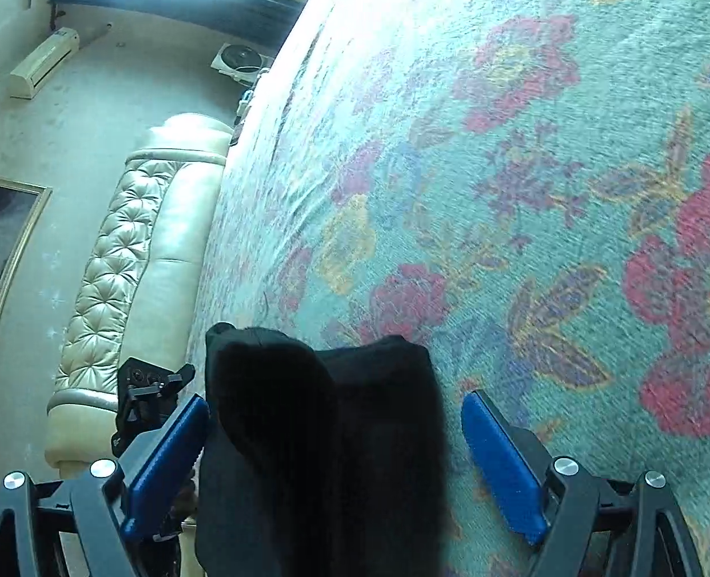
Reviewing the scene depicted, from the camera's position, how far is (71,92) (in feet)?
5.637

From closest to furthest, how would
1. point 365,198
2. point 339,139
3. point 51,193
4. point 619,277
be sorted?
point 619,277 < point 365,198 < point 339,139 < point 51,193

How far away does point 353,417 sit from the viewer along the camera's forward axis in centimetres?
13.3

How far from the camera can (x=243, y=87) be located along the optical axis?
2.439 metres

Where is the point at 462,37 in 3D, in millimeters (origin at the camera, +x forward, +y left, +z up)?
(162, -66, 149)

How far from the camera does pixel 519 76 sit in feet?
0.398

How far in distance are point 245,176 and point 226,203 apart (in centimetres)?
30.7

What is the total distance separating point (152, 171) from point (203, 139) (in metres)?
0.337

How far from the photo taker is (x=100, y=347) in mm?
1177

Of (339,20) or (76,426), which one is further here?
(76,426)

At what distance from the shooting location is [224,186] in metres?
1.479

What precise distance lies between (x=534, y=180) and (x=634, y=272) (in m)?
0.052

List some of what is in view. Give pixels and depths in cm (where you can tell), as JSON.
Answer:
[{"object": "pants", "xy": [324, 445]}, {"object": "tufted cream headboard", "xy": [136, 285], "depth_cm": 132.9}, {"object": "bedspread", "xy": [565, 187], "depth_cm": 9.7}]

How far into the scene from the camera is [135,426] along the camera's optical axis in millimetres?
272

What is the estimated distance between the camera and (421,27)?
21.2cm

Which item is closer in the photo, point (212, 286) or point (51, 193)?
point (212, 286)

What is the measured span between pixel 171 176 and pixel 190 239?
0.447m

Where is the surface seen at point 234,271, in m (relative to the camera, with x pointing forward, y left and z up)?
(0.724, 0.259, 0.038)
